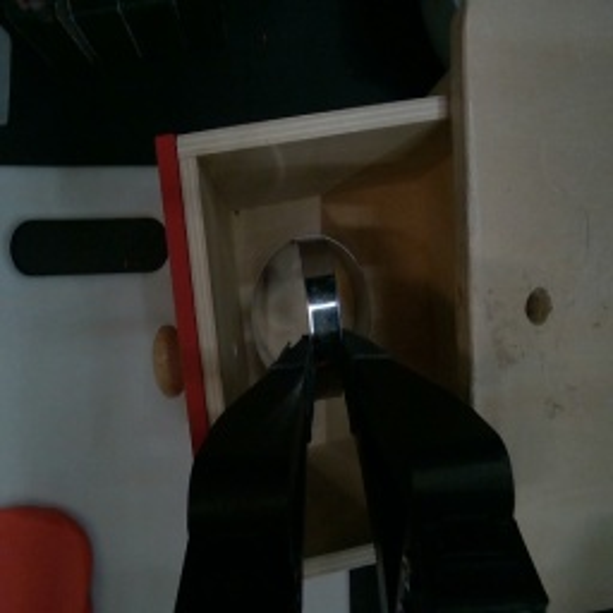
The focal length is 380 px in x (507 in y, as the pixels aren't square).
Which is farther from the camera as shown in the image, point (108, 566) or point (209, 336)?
point (108, 566)

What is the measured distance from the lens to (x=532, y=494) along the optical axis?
11.5 centimetres

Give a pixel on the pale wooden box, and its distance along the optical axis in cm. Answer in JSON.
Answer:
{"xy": [492, 168], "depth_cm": 11.2}

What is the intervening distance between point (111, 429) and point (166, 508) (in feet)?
0.15

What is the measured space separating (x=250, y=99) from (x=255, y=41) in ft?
0.08

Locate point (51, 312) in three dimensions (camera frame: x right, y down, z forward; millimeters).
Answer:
(-137, 2, 200)

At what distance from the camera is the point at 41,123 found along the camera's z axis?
0.20 meters

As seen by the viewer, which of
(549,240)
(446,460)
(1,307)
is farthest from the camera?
(1,307)

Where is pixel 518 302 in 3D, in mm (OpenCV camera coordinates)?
(65, -1, 113)

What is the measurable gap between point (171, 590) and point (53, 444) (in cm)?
8.8

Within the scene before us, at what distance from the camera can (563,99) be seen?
4.48 inches

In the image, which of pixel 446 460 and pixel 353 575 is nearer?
pixel 446 460

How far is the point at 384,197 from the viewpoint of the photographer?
0.20 metres

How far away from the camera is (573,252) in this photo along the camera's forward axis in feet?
0.38

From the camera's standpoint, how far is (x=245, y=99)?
0.21 meters

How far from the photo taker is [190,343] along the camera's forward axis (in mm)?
118

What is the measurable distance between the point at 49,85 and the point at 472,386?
23.3 centimetres

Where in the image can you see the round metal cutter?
[312,283]

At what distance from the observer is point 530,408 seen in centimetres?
11.4
